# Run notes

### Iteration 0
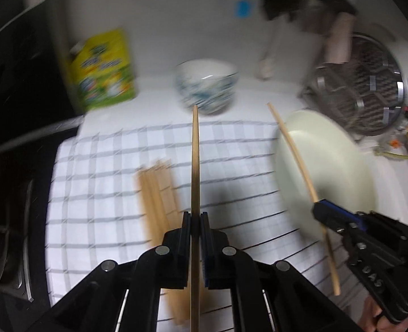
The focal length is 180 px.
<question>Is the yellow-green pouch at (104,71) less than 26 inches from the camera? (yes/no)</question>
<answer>Yes</answer>
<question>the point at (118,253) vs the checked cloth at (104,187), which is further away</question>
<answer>The checked cloth at (104,187)</answer>
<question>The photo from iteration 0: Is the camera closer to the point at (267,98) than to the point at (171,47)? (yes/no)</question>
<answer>No</answer>
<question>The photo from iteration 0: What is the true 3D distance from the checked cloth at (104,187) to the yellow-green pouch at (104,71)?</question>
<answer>About 9.9 inches</answer>

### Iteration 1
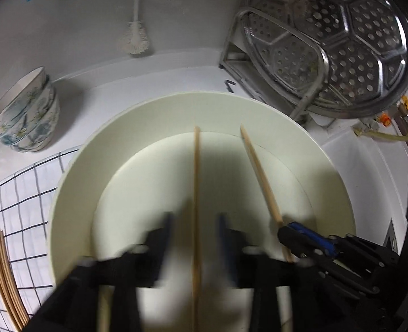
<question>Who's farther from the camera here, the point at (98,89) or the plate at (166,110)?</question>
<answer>The point at (98,89)</answer>
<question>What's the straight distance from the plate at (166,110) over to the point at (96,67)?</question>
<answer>About 8.1 inches</answer>
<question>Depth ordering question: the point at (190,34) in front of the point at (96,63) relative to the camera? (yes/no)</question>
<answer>No</answer>

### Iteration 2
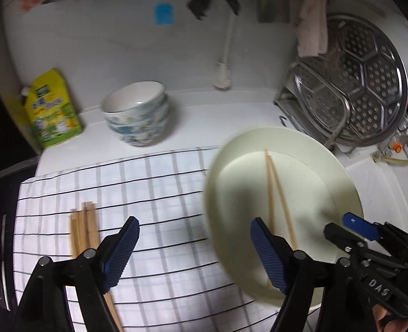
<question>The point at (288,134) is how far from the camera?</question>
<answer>About 11.4 inches</answer>

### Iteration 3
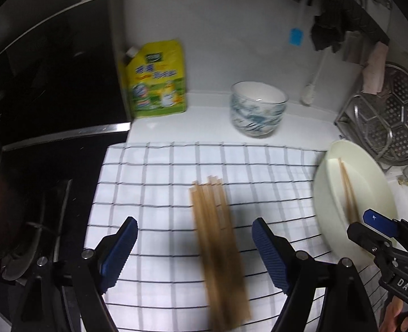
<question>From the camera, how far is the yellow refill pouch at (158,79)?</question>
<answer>About 13.3 inches</answer>
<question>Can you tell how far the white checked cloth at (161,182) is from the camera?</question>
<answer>About 11.2 inches</answer>
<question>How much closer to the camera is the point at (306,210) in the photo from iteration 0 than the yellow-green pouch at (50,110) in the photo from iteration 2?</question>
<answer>1.6 inches</answer>

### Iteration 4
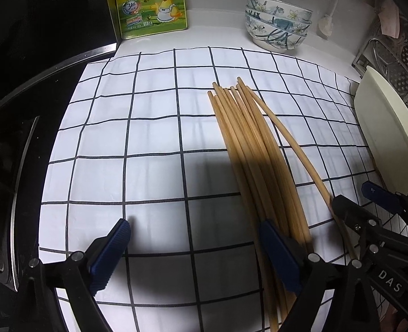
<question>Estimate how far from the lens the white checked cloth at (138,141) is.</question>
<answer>About 5.5 inches</answer>
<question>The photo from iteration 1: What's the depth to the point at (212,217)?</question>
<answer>About 6.6 inches</answer>
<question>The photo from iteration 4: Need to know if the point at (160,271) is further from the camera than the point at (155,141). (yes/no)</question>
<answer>No</answer>

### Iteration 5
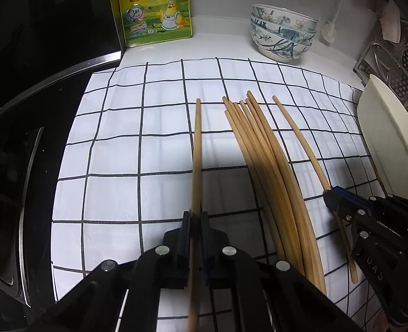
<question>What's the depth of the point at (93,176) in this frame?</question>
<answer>About 4.9 inches</answer>
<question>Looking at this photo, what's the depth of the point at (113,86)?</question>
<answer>About 6.8 inches</answer>
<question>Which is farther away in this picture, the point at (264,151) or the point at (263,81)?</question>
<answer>The point at (263,81)</answer>
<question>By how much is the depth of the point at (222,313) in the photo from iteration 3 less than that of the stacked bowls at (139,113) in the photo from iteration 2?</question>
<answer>2.8 inches</answer>
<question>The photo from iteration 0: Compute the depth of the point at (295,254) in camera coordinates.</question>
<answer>About 9.2 inches</answer>
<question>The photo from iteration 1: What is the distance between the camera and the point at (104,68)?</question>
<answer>About 9.5 inches</answer>
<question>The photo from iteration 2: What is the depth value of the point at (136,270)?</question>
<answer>About 7.9 inches</answer>
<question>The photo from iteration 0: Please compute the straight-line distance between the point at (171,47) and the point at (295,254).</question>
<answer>About 18.8 inches</answer>
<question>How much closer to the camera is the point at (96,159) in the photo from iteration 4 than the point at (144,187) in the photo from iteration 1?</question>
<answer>1.6 inches</answer>
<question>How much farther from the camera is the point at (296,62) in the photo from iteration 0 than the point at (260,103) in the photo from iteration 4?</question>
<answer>9.6 inches</answer>
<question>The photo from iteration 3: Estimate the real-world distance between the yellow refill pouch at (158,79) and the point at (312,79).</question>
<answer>About 16.2 inches</answer>
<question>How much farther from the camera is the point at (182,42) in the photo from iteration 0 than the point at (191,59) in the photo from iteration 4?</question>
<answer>5.1 inches</answer>
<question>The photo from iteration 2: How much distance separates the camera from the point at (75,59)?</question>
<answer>About 8.9 inches</answer>
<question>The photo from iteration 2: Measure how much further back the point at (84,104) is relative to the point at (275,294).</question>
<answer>About 5.6 inches</answer>
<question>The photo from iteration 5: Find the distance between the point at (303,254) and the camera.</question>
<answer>About 4.5 inches</answer>
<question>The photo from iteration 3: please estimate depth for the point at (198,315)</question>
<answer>About 6.6 inches</answer>
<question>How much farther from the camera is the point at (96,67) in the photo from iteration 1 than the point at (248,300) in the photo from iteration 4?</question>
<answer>5.3 inches</answer>
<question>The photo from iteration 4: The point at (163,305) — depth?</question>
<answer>About 3.5 inches</answer>
